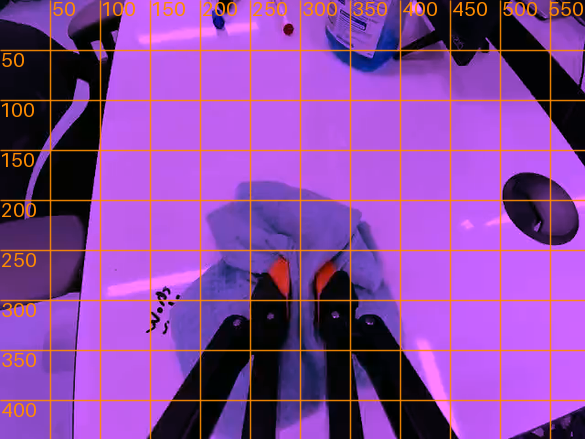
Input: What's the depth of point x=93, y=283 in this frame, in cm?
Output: 21.4 centimetres
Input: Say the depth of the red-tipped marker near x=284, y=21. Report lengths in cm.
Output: 33.4 centimetres
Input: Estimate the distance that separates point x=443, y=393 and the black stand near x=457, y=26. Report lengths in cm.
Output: 39.7 centimetres
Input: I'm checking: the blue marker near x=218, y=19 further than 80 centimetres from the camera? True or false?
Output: False
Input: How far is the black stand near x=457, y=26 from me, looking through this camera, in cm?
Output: 25.5 centimetres
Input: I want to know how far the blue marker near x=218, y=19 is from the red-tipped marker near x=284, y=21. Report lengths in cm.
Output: 10.7 centimetres
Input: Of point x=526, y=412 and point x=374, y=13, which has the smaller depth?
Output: Point x=526, y=412
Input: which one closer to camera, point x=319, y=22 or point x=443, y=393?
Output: Point x=443, y=393
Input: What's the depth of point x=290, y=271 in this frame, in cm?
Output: 17.7 centimetres
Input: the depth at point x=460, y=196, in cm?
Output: 24.8 centimetres
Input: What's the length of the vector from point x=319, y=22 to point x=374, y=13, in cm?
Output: 14.5 centimetres
